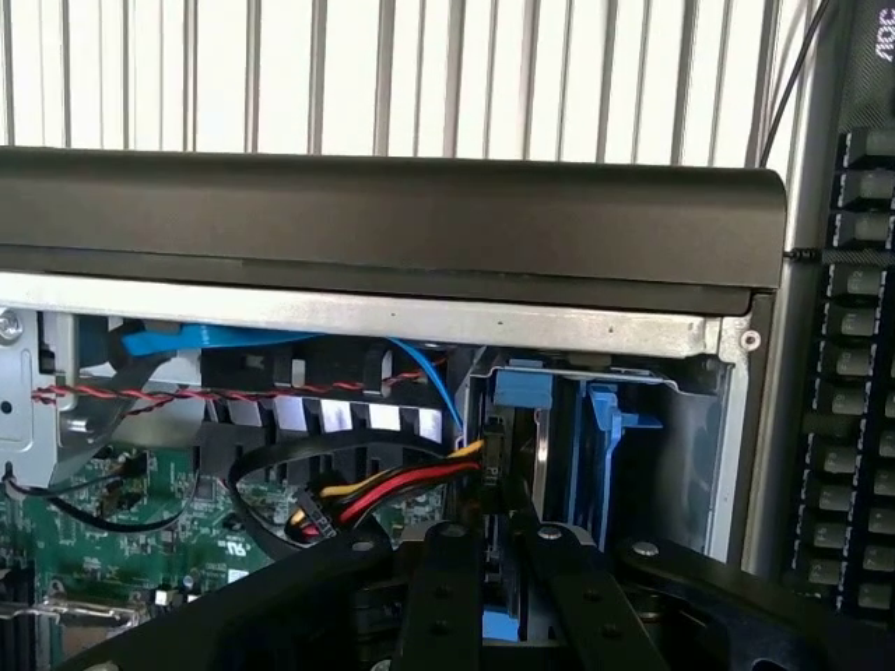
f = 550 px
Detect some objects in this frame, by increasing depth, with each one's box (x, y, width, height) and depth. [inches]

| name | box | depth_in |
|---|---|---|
| blue plastic drive bracket | [494, 359, 58, 51] | 6.2 |
| blue plastic drive bracket | [589, 384, 72, 167] | 6.7 |
| green motherboard | [0, 450, 442, 217] | 13.2 |

